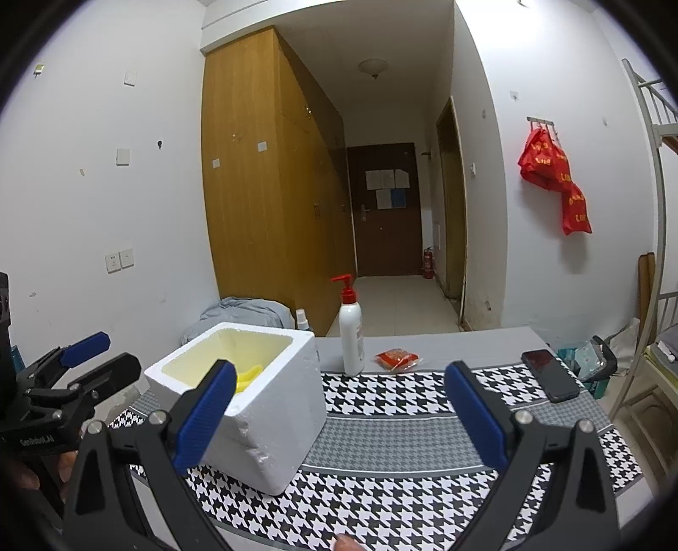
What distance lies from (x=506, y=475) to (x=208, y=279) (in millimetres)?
1825

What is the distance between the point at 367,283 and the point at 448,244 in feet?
4.594

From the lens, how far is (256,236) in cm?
154.5

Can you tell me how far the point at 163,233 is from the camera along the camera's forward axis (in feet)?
3.930

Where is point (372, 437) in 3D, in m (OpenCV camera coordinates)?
(0.049, 0.220, 0.338)

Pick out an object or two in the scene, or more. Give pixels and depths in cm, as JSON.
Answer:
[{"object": "dark phone", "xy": [550, 375], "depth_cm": 35.4}, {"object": "small spray bottle", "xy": [302, 320], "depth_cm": 52.6}, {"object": "small red packet", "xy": [398, 359], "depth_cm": 49.6}, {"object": "foam box", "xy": [250, 407], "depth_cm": 21.1}, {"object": "white pump bottle", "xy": [352, 335], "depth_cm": 47.3}]

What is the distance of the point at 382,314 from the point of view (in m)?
2.651

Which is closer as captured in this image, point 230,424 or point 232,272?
point 230,424

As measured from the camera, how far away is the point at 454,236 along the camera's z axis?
8.454 ft

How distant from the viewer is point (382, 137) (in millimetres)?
3389

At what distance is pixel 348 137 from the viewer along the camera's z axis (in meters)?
3.494

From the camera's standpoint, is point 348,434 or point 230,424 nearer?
point 230,424

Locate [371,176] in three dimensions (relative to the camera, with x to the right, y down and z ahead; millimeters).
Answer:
(482, -1674, 3613)

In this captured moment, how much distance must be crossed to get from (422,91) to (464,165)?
5.277 ft

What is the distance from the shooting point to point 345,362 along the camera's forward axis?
0.494 m

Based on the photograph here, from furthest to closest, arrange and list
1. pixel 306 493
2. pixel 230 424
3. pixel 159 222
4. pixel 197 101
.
pixel 197 101, pixel 159 222, pixel 306 493, pixel 230 424

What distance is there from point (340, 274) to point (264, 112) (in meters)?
1.964

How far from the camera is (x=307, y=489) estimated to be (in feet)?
0.840
